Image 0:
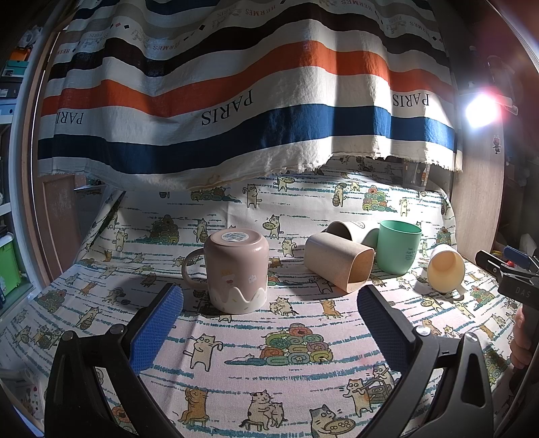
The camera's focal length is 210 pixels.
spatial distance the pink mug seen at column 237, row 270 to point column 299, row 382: 0.137 m
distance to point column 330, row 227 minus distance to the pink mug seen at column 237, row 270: 0.180 m
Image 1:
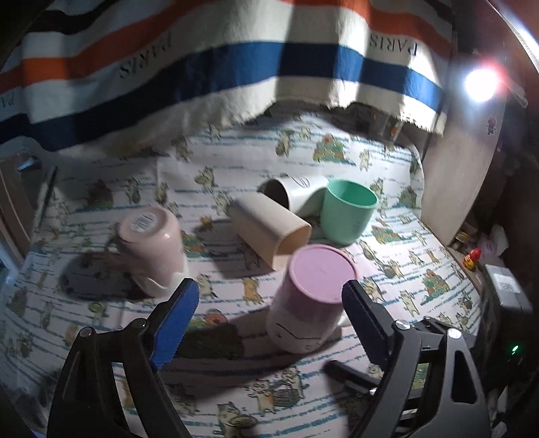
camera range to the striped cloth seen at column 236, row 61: 0.193 m
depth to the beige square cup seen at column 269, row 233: 0.261 m
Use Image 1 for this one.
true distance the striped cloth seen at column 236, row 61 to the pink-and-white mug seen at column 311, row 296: 0.268 m
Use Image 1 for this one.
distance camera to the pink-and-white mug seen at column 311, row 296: 0.143 m
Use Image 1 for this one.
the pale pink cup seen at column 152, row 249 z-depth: 0.187 m
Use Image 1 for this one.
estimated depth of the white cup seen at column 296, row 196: 0.330 m
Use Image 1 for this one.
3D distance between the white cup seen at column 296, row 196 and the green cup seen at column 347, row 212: 0.085 m
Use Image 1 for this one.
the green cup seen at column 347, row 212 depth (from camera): 0.297 m
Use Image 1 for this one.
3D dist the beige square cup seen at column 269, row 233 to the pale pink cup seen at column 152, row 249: 0.142 m
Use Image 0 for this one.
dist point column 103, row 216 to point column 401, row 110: 0.779 m
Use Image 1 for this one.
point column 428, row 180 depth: 0.430 m
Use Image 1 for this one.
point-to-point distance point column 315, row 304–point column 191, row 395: 0.160 m
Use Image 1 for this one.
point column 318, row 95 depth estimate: 0.280 m
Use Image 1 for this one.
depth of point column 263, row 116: 0.396 m
